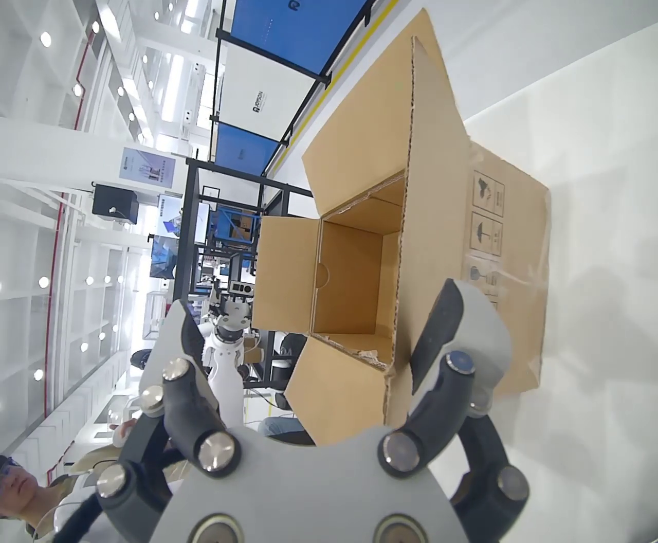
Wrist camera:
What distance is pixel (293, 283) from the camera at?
About 50 cm.
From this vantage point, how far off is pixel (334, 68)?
About 248 cm.
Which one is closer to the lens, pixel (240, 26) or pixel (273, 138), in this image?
Pixel (240, 26).
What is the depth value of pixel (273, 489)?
About 5 cm.
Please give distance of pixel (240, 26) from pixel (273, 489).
About 313 cm.
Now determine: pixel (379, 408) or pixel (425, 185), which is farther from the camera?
Pixel (379, 408).
